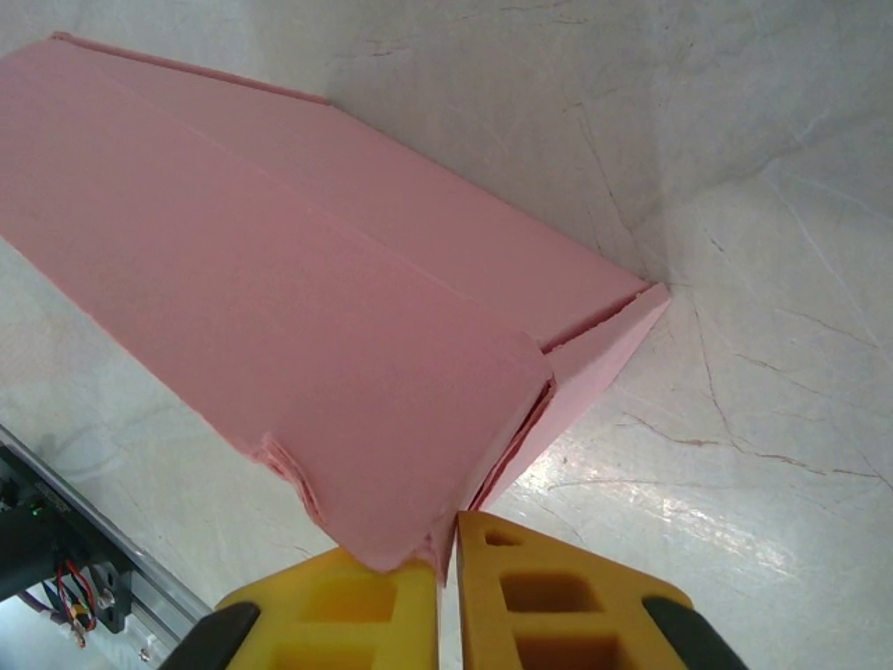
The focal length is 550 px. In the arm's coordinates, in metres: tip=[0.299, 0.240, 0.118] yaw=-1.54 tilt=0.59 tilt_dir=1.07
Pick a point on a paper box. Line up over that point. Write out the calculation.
Paper box: at (380, 328)
Spot straight below the gripper: (606, 391)
Error right in the picture: about -0.009 m
Error up in the picture: about 0.037 m
Picture right, in the arm's axes = (cos(yaw), sin(yaw)) = (cos(-1.54), sin(-1.54)) = (0.031, -1.000)
Picture up, in the arm's axes = (-sin(yaw), cos(yaw)) = (1.000, 0.031)
Move = error right * picture right + error up * picture up = -0.009 * (0.031, -1.000) + 0.037 * (1.000, 0.031) = (0.037, 0.010) m
Goal = tip + move = (0.299, 0.240) + (0.037, 0.010) = (0.336, 0.250) m
Distance to move = sqrt(0.037^2 + 0.010^2) = 0.038 m
Lined up before moving (within 0.02 m)? 0.038 >= 0.02, so no
